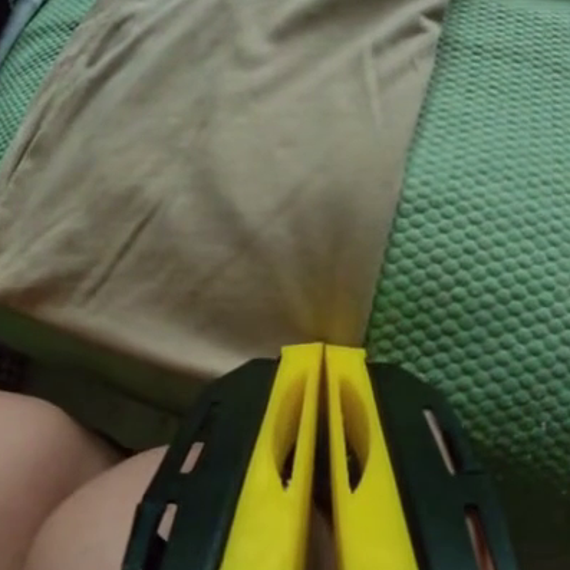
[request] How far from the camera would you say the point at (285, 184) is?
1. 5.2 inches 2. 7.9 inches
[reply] 2.
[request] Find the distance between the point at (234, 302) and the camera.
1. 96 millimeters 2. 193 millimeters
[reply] 2.
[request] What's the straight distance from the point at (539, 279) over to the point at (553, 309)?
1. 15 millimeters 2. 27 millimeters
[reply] 1.
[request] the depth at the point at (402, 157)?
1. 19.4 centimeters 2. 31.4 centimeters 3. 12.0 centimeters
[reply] 1.
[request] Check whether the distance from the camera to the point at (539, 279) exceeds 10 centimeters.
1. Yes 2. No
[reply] 1.
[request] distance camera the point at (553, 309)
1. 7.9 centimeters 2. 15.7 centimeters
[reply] 2.
